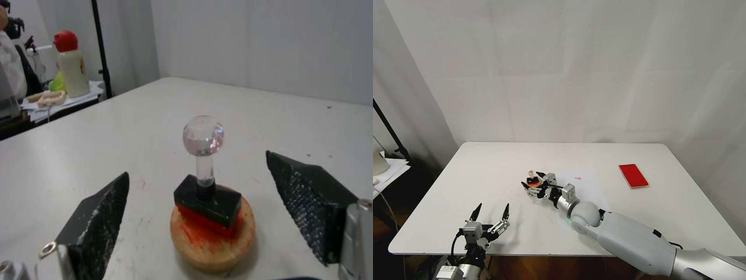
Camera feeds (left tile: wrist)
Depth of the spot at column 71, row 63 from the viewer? 74.0 centimetres
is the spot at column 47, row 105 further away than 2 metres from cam Nope
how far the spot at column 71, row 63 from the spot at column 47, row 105 14.9 centimetres
